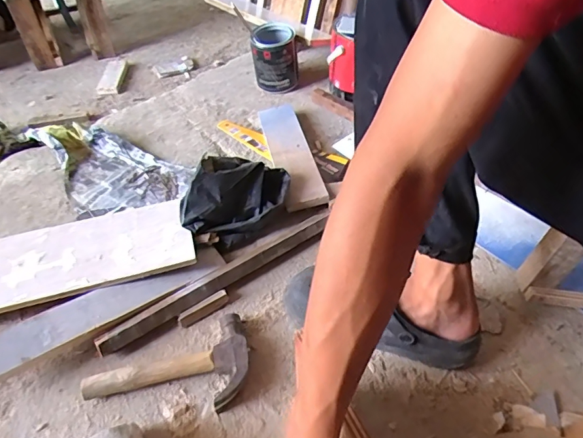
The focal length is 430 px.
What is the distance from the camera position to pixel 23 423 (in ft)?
1.822

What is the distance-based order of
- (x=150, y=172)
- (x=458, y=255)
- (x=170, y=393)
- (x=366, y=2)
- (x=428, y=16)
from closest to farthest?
(x=428, y=16) → (x=366, y=2) → (x=458, y=255) → (x=170, y=393) → (x=150, y=172)

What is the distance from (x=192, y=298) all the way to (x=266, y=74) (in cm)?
62.7

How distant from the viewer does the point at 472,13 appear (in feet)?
0.782

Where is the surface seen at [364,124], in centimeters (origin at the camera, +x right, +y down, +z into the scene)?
(8.6, -11.2, 51.2)

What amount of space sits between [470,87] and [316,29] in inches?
39.46

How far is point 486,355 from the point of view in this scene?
0.617 meters

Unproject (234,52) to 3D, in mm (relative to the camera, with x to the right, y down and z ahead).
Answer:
(-175, -508, 1328)

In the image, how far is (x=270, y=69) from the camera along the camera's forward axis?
105.0 centimetres

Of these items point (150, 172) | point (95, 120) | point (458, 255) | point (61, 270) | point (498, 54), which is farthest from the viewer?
point (95, 120)

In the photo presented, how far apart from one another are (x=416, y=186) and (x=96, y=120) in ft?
3.025

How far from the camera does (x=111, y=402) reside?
0.569 meters

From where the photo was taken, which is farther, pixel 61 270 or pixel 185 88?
pixel 185 88

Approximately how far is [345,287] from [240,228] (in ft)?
1.458

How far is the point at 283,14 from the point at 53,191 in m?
0.803

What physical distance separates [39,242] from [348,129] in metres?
0.655

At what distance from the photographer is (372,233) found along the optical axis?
30.0 cm

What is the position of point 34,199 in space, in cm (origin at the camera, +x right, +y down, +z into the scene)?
(-47.5, -3.6, 80.7)

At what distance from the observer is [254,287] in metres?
0.690

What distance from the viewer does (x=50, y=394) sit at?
580 millimetres

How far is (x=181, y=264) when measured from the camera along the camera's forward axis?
2.166 feet

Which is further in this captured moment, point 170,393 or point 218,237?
point 218,237

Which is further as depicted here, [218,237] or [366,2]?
[218,237]
